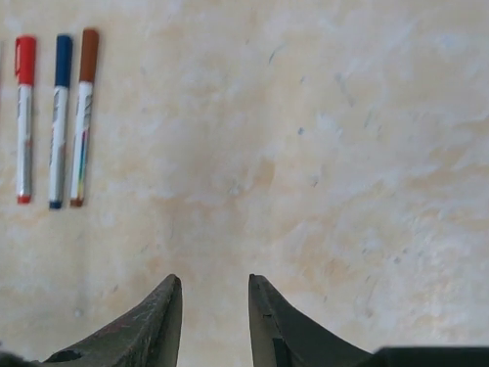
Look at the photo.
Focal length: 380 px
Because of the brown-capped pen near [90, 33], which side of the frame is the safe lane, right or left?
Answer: right
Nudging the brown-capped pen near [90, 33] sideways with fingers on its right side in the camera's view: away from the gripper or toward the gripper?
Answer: away from the gripper
